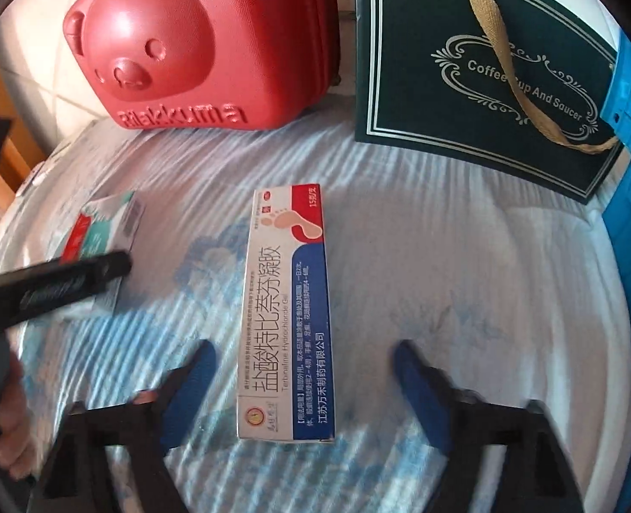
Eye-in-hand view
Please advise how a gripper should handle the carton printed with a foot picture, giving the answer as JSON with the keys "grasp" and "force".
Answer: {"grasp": "close the jaws across the narrow width, near the middle of the carton", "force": "gentle, to avoid crushing the cardboard"}
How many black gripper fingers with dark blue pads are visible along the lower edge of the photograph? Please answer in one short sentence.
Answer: Two black gripper fingers with dark blue pads are visible.
Would you say point (459,320) is behind point (304,425), depth-wise, from the camera's view?
Answer: Yep.
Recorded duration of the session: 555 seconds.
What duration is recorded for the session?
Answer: 555 seconds
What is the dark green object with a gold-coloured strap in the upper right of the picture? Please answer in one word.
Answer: Bag
